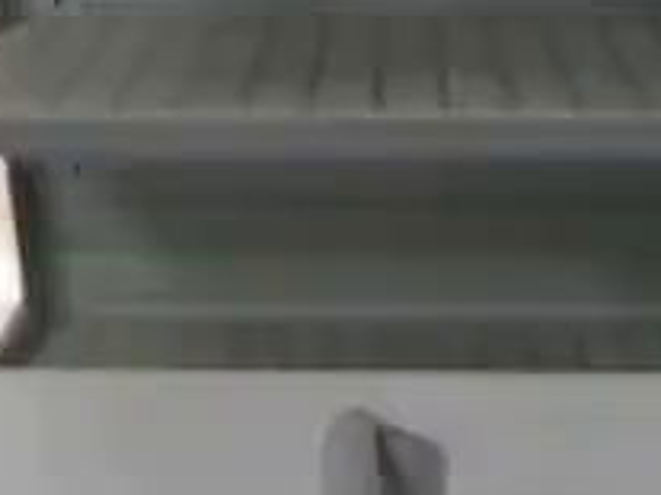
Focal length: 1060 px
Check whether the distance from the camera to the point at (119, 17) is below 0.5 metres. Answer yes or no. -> no
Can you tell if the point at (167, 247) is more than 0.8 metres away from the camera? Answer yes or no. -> yes
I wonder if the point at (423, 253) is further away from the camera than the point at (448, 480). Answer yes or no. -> yes
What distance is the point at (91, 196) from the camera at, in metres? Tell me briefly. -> Looking through the camera, the point at (91, 196) is about 1.32 metres away.
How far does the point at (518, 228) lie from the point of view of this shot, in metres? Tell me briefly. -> The distance from the camera to the point at (518, 228) is 1.29 metres.
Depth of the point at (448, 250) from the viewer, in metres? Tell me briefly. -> Relative to the camera, the point at (448, 250) sits at a depth of 1.31 metres.
